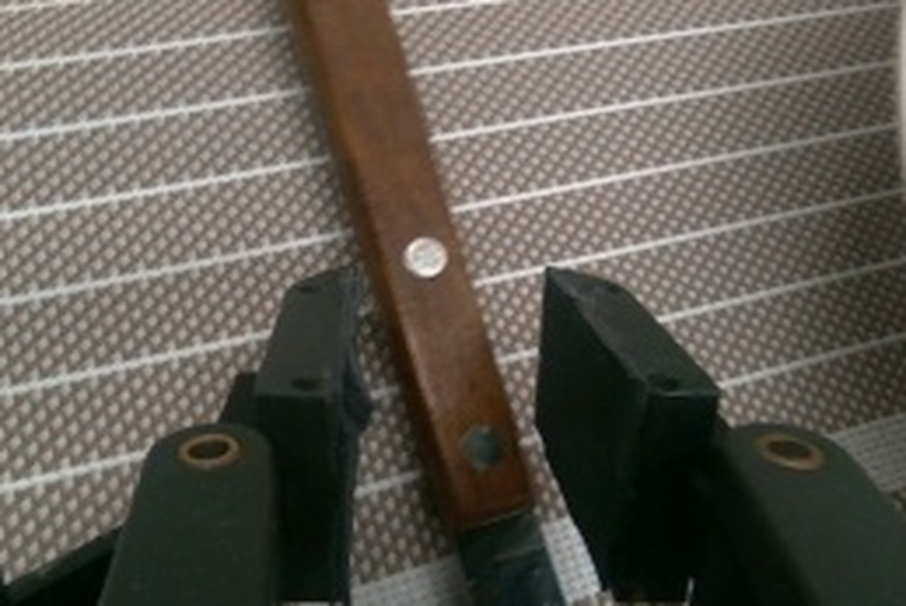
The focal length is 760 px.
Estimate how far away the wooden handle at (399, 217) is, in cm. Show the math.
True size ≈ 1.4 cm
Edges: (358, 230), (445, 203)
Apparent size = √((445 − 358)² + (230 − 203)²) = 91 px
Depth = focal length × true size ÷ apparent size = 760 × 1.4 ÷ 91 = 11.7 cm
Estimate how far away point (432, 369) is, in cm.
10.7
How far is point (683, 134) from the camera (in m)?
0.138
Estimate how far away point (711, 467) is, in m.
0.073
